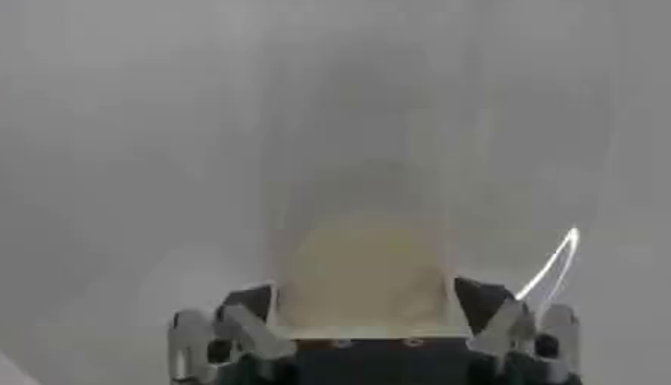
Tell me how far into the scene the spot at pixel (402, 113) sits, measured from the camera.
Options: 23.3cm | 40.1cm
23.3cm

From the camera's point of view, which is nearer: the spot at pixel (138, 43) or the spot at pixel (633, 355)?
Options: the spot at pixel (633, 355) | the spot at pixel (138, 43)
the spot at pixel (138, 43)

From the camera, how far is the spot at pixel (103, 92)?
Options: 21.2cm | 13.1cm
21.2cm

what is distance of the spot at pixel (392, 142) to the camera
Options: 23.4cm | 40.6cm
23.4cm

